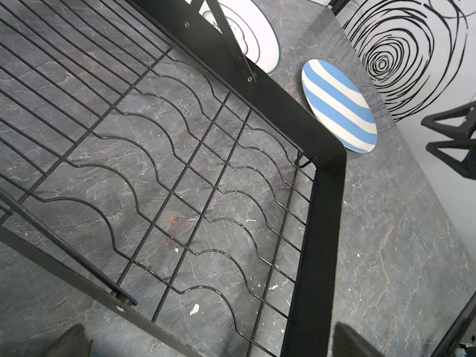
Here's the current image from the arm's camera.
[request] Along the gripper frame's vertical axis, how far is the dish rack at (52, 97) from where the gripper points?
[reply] up 1.8 inches
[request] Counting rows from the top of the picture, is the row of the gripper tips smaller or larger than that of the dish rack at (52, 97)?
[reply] larger
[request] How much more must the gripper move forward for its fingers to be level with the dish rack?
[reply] 7.5 inches
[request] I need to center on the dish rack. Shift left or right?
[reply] left
